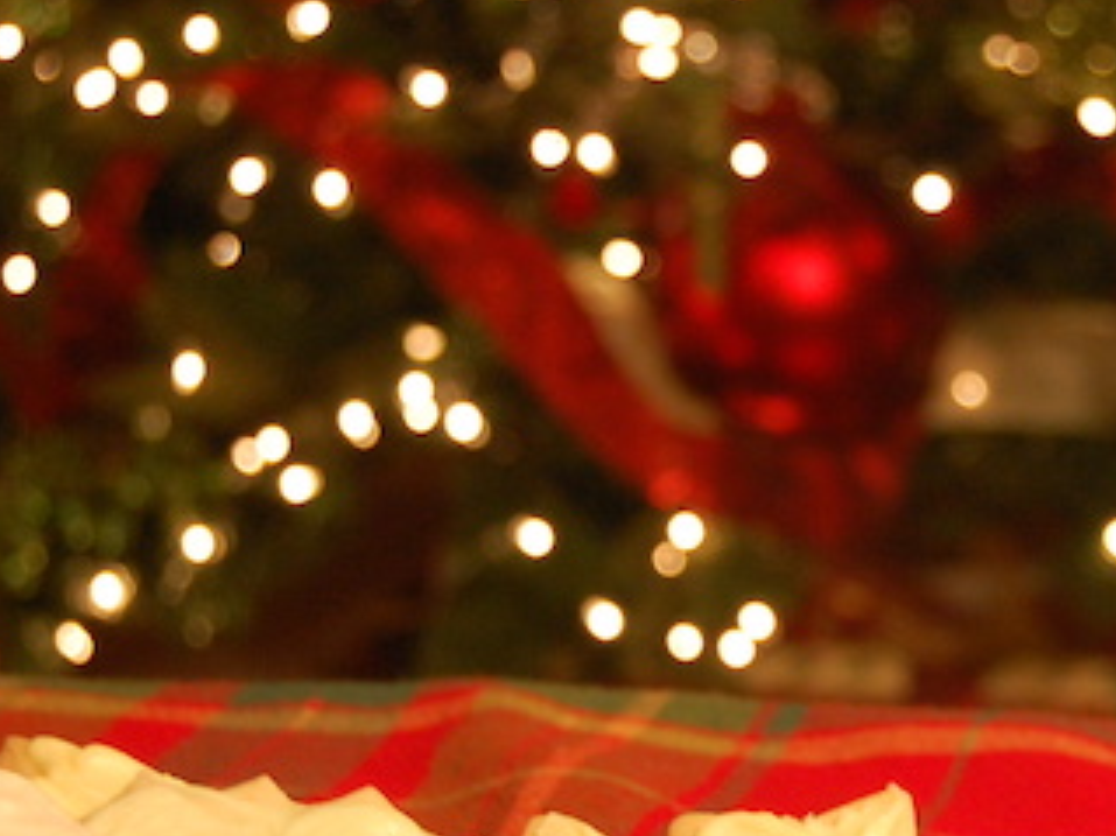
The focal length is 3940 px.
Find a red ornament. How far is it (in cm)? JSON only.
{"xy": [802, 299], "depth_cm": 119.5}
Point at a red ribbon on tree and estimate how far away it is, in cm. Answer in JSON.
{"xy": [582, 358], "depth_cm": 123.1}
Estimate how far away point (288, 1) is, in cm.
126.1
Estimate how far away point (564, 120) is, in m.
1.222
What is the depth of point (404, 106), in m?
1.211
